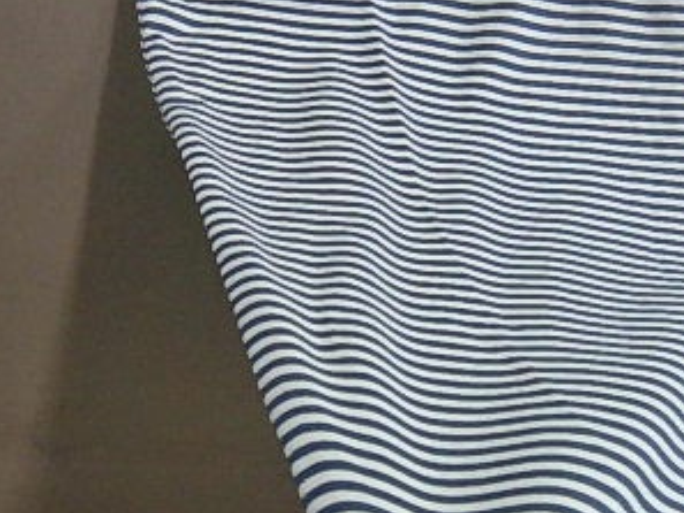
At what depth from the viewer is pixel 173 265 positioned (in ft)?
1.365

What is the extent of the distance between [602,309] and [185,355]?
0.521ft

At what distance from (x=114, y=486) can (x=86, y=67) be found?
0.526 ft

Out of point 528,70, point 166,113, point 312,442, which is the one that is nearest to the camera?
point 312,442

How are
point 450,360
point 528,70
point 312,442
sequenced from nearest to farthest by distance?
point 312,442
point 450,360
point 528,70

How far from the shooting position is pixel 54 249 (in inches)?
16.19

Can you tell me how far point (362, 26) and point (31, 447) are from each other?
0.675 feet

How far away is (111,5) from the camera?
420mm

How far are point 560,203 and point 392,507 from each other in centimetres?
18.2

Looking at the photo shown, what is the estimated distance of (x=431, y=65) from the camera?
42.7 cm

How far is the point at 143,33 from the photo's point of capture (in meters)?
0.401

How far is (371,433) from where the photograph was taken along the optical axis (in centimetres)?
30.7

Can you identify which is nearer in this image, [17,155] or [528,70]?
[17,155]

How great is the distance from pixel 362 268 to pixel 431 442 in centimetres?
6.6

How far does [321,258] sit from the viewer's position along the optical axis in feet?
1.152

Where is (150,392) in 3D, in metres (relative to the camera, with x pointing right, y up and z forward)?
(-0.074, -0.053, 0.412)

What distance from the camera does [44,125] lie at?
41.4cm

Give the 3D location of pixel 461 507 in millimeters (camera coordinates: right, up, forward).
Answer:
(34, -71, 299)

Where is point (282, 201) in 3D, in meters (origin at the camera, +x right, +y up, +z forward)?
(-0.020, 0.019, 0.368)

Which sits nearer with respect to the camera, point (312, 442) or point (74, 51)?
point (312, 442)

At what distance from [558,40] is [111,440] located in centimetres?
23.8

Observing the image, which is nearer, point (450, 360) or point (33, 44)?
point (450, 360)

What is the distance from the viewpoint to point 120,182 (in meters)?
0.416
